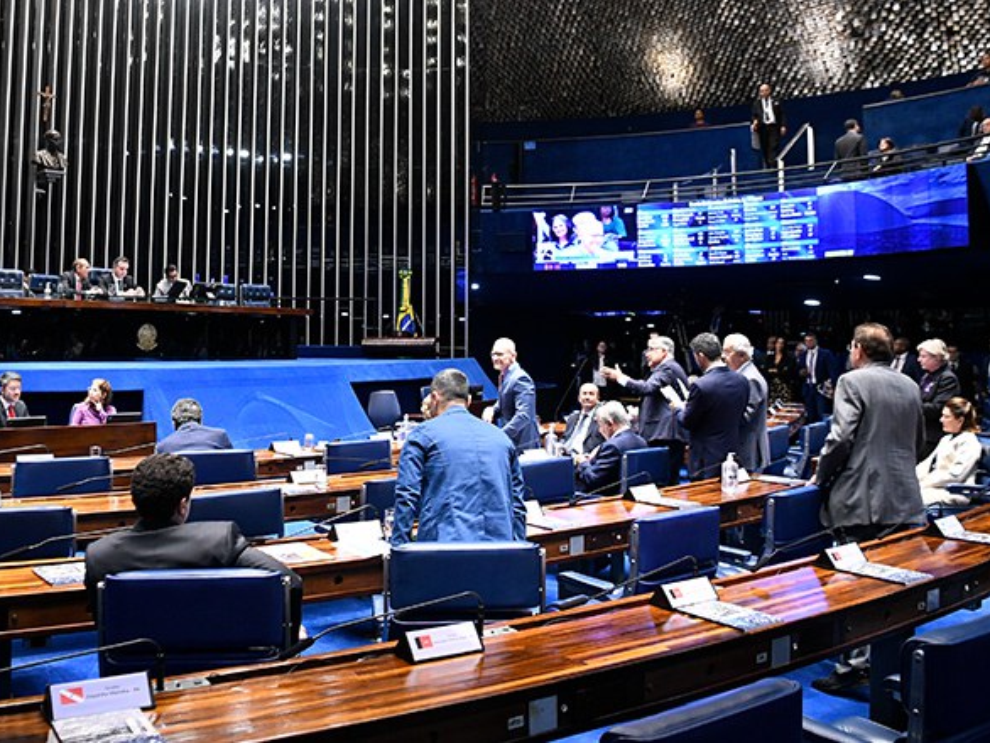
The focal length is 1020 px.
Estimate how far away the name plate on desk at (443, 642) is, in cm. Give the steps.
Endpoints: (406, 649), (481, 635)
Actual size: about 19.8 cm
Size in the image = sqrt((481 - 406)^2 + (649 - 635)^2) = 76 px
Depth = focal length * actual size / size in the image = 1020 * 19.8 / 76 = 265.7 cm
